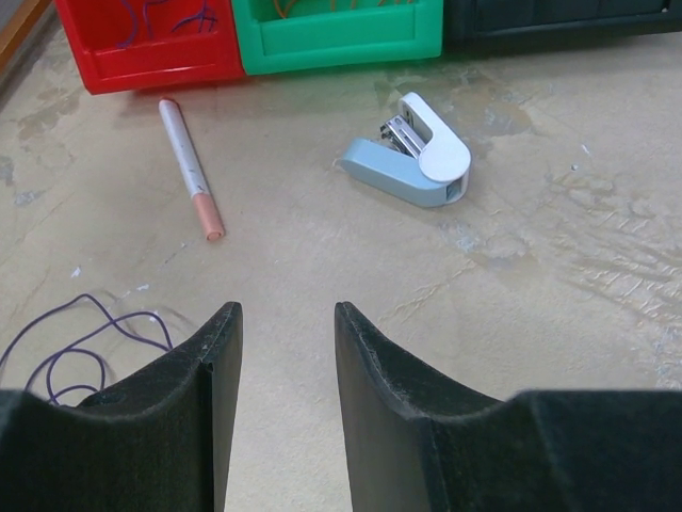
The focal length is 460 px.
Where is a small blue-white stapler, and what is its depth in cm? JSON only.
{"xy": [417, 170], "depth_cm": 24.4}
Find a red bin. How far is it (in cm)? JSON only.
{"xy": [146, 43], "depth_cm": 30.3}
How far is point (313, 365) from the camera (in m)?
0.247
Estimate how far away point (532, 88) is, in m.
0.270
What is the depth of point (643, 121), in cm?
24.7
